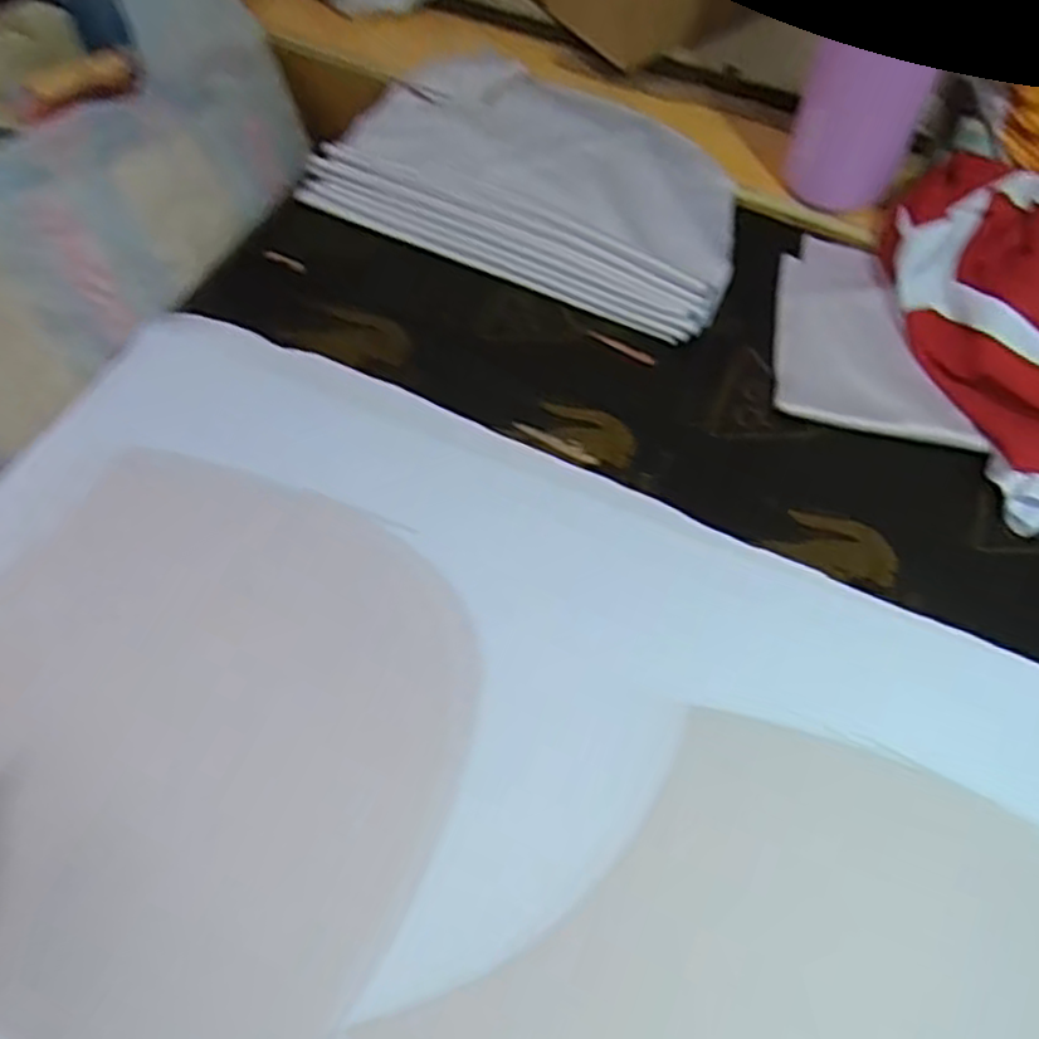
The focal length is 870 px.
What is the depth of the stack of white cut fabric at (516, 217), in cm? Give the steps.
Endpoints: (321, 147), (722, 300)
True size ≈ 37.1 cm
Size in pixels = sqrt((722 - 321)^2 + (300 - 147)^2) = 429 px
Distance from the camera = focal length * true size / size in pixels = 870 * 37.1 / 429 = 75.2 cm
